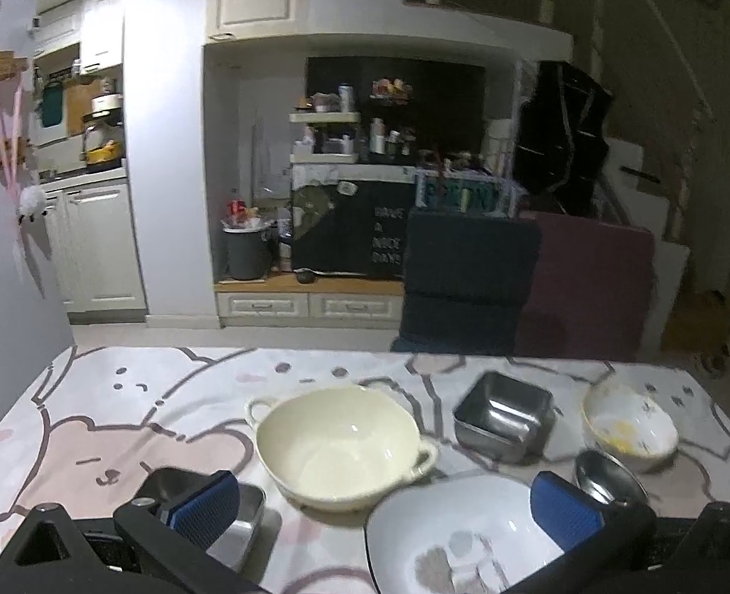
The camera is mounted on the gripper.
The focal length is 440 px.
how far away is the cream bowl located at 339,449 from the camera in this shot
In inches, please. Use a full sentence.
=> The distance between the lens and the cream bowl located at 339,449 is 20.0 in.
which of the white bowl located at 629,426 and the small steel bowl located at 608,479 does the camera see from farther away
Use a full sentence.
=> Of the two, the white bowl located at 629,426 and the small steel bowl located at 608,479, the farther is the white bowl.
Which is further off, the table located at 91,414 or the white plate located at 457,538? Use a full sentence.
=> Ranking the table located at 91,414 and the white plate located at 457,538 by depth, the farther comes out as the table.
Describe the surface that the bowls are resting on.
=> They are on a table covered with a pale cloth printed with cartoon bears.
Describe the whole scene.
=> Several bowls and metal containers sit on a table in a home, with two gripper arms with blue pads reaching in at the bottom. Behind the table are a dark chair and a reddish one, shelves holding various items, and white cabinets. A staircase rises on the right.
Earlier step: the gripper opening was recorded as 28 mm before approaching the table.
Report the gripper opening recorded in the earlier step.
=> The recorded gripper opening was 28 mm.
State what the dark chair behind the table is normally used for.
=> Sitting on
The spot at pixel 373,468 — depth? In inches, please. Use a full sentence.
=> By my estimate, the spot at pixel 373,468 is 18.9 in from the camera.
